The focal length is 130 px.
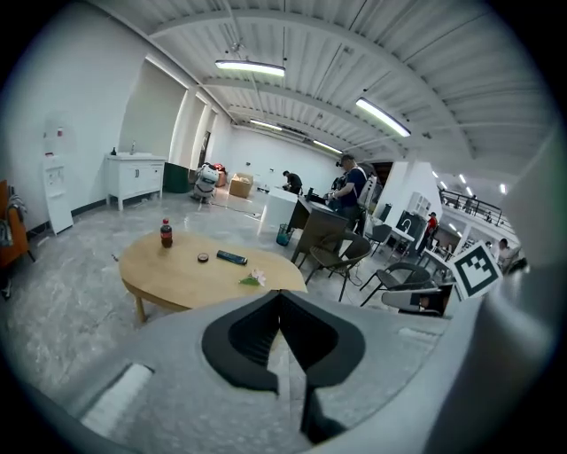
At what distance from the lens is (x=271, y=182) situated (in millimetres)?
5377

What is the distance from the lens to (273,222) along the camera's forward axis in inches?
102.51

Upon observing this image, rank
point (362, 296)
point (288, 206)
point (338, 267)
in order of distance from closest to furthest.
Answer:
point (338, 267), point (362, 296), point (288, 206)

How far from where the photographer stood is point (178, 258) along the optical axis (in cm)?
58.8

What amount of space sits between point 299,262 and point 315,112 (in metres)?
3.864

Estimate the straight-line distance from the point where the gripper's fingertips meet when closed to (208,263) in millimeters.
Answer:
672

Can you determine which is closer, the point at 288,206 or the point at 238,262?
the point at 238,262

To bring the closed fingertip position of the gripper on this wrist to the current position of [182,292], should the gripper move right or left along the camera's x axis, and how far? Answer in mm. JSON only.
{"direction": "left", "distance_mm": 407}

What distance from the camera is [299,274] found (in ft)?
2.620

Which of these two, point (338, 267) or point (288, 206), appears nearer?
point (338, 267)

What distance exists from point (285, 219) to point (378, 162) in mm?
4738

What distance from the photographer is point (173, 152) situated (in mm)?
2619

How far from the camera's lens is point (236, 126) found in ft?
14.938

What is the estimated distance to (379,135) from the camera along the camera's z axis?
253.1 cm

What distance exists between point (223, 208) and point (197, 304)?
97.59 inches

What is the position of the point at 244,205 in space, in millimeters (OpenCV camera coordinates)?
(-898, -501, 3324)

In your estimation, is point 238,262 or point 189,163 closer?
point 238,262

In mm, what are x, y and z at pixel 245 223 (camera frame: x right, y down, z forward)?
(-622, -35, 2376)

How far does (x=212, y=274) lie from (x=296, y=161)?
5.364m

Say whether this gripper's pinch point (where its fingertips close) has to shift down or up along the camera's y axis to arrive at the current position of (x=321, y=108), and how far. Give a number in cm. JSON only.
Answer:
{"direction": "up", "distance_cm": 265.7}

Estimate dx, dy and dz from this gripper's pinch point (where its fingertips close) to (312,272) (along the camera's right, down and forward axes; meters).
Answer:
(0.275, 0.370, 1.021)

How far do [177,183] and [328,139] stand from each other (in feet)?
15.698

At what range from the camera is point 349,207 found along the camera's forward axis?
1.674 meters

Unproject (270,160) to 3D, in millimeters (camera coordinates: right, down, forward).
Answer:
(-389, -2587, 5101)

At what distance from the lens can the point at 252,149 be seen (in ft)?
16.256

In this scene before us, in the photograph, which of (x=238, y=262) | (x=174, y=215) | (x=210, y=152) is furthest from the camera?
(x=210, y=152)

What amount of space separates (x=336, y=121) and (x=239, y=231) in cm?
386.8
